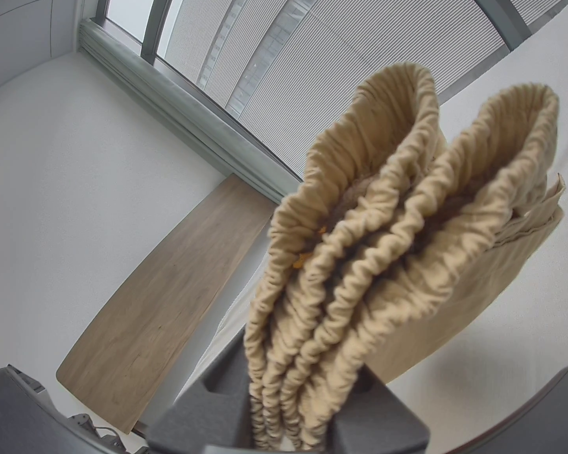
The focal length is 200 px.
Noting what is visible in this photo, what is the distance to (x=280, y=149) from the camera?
49.46 inches

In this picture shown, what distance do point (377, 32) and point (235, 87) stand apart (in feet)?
2.786

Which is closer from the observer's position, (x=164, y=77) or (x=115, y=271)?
(x=115, y=271)

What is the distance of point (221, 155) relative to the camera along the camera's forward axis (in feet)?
4.010

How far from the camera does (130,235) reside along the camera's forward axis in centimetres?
90.7

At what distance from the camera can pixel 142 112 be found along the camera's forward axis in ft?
3.836

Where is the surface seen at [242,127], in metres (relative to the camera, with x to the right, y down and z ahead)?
(-0.279, -0.653, 1.238)

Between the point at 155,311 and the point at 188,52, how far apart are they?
1518 mm

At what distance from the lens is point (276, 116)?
1.109 meters

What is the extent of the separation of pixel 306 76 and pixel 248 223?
89.1 centimetres

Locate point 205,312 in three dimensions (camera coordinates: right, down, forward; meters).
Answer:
(-0.375, 0.413, 0.910)

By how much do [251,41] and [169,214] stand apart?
1.061 metres

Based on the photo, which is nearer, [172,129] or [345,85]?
[345,85]

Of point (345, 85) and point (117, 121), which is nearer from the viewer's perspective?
point (345, 85)

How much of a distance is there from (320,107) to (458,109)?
0.674 meters

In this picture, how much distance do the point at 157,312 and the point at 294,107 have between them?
4.093ft

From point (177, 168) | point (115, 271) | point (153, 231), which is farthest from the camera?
point (177, 168)

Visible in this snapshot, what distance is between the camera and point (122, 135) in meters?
1.035

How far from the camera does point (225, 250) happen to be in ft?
3.599

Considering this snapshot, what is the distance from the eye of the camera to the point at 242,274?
43.34 inches

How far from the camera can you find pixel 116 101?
1.067 m

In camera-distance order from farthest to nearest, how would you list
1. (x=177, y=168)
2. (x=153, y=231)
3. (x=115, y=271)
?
(x=177, y=168) → (x=153, y=231) → (x=115, y=271)

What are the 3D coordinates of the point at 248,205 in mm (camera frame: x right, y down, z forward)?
(-230, -134, 1291)
